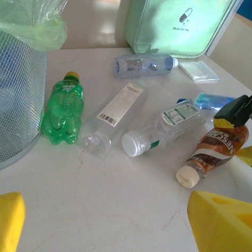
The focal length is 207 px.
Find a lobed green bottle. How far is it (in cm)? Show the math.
Location: (61, 108)
Edges: (48, 103), (82, 113)
Span in the image = sqrt((82 - 48)^2 + (113 - 103)^2) = 35 px
Actual span ≈ 5.6 cm
Distance from the camera = focal length * actual span / span in the image = 207 * 5.6 / 35 = 33.1 cm
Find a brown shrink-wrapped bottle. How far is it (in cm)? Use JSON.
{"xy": [212, 149], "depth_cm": 33.0}
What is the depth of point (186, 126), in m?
0.354
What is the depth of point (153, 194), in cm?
31.0
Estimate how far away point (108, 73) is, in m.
0.513
